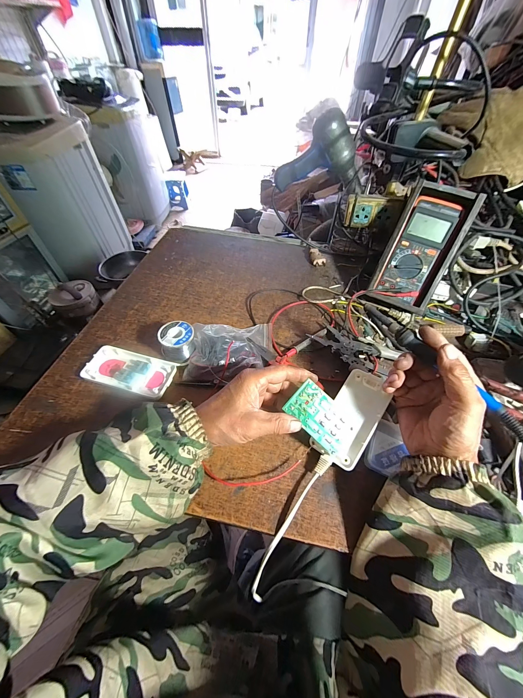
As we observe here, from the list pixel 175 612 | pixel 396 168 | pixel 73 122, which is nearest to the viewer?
pixel 175 612

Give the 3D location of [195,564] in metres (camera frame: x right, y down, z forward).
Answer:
(-0.120, 0.394, 0.469)

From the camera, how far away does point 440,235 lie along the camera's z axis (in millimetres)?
449

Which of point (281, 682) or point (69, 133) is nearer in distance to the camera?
point (281, 682)

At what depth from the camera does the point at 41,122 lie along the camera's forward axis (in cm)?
127.3

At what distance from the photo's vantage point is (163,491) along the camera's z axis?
0.833 feet

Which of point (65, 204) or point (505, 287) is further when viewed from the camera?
point (65, 204)

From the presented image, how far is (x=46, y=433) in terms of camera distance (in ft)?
1.09

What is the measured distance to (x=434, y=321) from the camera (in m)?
0.48

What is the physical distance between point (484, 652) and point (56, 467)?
37.8 cm

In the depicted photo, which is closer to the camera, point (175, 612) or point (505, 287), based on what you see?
point (175, 612)

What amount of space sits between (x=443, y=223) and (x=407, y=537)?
1.564 feet

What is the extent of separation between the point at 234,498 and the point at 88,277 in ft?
5.40

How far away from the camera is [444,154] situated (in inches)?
14.30

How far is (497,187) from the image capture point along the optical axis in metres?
0.52

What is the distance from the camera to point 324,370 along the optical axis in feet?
1.37

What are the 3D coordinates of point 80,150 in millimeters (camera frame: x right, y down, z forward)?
(-972, -1064, 1377)

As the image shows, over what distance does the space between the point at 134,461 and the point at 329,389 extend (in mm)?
272

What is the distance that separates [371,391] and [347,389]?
3.1cm

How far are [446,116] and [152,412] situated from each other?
758mm

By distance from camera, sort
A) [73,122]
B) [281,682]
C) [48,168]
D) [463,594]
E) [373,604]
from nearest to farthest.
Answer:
[463,594]
[373,604]
[281,682]
[48,168]
[73,122]

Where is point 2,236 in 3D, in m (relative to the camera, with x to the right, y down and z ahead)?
(-1.149, -0.499, 1.139)

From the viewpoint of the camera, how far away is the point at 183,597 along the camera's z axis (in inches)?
17.14
